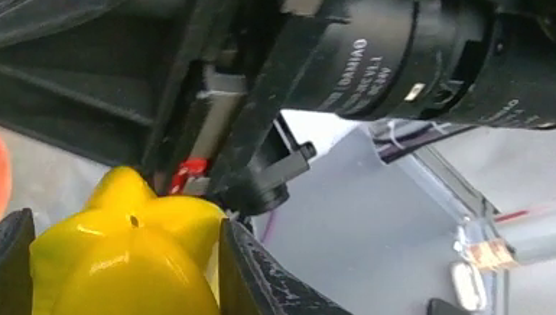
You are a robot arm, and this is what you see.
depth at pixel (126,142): 19.0 centimeters
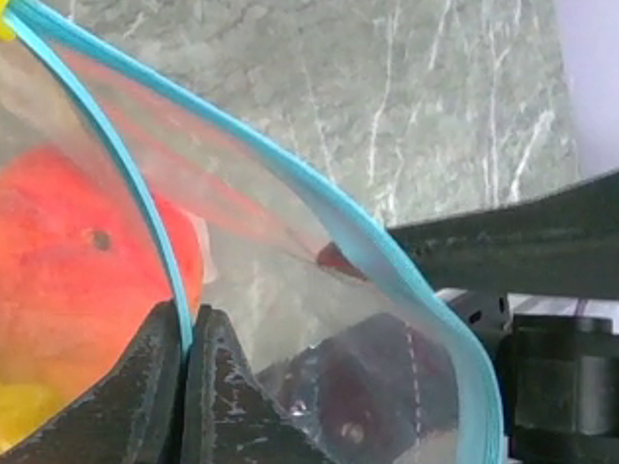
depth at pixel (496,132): 63.5 centimeters
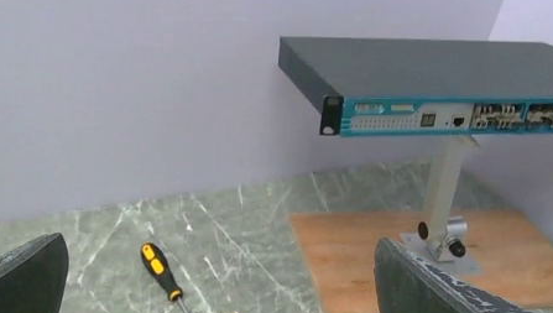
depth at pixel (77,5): 67.3 centimeters
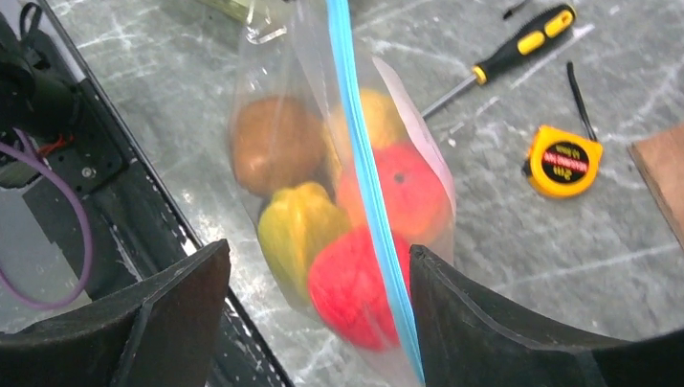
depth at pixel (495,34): 40.9 centimeters
